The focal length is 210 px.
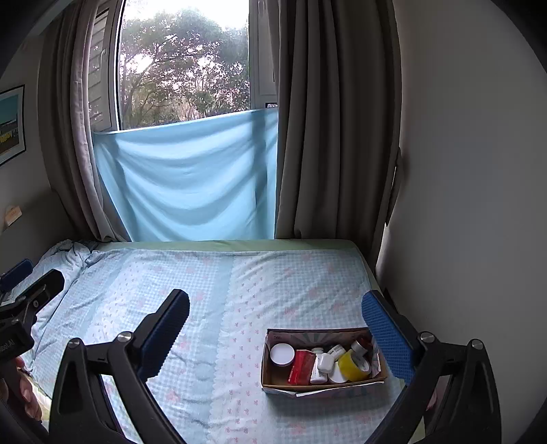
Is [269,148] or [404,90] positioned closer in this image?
[404,90]

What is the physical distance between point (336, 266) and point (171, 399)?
797mm

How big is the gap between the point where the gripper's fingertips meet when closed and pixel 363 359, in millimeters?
537

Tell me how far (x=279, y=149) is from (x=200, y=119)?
1.638 feet

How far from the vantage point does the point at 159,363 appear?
7.1 cm

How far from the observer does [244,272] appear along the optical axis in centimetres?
86.1

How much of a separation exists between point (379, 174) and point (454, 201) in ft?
1.34

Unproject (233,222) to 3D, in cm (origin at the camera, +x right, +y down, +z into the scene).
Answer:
(-24.5, -6.8, 124.9)

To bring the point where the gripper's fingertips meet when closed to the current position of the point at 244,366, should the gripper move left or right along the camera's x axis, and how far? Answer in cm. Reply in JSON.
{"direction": "left", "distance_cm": 9.0}

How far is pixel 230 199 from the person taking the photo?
46.15 inches

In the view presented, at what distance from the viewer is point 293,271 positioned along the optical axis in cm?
85.4

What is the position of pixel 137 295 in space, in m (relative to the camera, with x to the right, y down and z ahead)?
(-0.581, 0.265, 0.730)

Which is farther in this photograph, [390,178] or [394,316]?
[390,178]

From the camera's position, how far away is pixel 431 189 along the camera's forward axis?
0.59 m

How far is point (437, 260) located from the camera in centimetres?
57.6

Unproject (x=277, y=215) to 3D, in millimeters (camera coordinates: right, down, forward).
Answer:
(14, -90, 1024)

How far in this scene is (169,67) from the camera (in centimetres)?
78.2

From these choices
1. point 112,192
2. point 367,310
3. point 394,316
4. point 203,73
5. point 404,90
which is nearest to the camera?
point 394,316

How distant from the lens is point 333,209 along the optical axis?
3.262 feet

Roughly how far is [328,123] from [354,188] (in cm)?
33.3

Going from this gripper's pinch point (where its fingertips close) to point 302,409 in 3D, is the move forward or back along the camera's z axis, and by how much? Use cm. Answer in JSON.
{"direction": "forward", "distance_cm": 27.4}

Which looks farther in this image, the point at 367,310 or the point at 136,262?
the point at 136,262

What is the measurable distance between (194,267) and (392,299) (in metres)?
0.96

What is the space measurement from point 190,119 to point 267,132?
1.427 feet

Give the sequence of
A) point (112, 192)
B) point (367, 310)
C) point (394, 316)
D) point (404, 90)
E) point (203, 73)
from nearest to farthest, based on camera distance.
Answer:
point (394, 316) < point (367, 310) < point (404, 90) < point (203, 73) < point (112, 192)

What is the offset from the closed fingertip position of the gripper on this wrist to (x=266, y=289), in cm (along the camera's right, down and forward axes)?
(-3.0, 17.4, 65.3)

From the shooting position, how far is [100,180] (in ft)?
3.14
